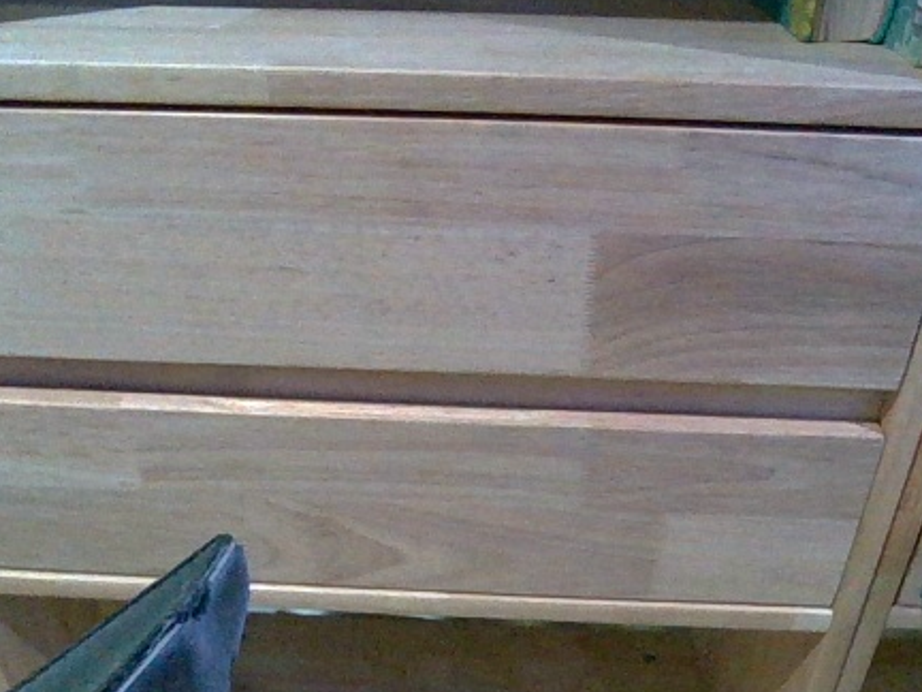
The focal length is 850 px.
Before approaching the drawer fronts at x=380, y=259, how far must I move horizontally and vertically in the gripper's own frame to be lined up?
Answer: 69 millimeters left, 80 millimeters down
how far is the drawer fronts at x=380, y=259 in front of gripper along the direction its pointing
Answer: around 311 millimeters
